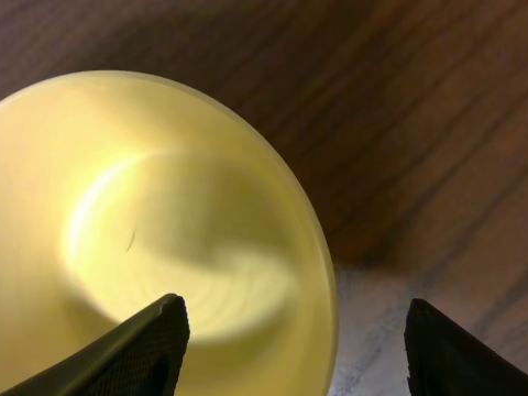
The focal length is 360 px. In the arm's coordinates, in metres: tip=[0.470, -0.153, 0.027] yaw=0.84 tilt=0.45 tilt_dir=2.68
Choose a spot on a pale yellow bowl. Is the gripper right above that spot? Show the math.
Pale yellow bowl: at (124, 199)
Where the gripper would land: (300, 301)
Gap right in the picture ≈ -0.068 m
Gap up in the picture ≈ 0.033 m
Picture right, in the arm's axes = (cos(yaw), sin(yaw)) = (cos(0.84), sin(0.84)) = (0.667, 0.745)
Picture up, in the arm's axes = (-sin(yaw), cos(yaw)) = (-0.745, 0.667)
Move = gap right · picture right + gap up · picture up = -0.068 · (0.667, 0.745) + 0.033 · (-0.745, 0.667) = (-0.070, -0.029) m
Target = tip + move = (0.470, -0.153) + (-0.070, -0.029) = (0.400, -0.182) m
Length of the move = √((-0.070)² + (-0.029)²) = 0.076 m
Lined up (within 0.02 m)? 0.076 ≥ 0.02, so no
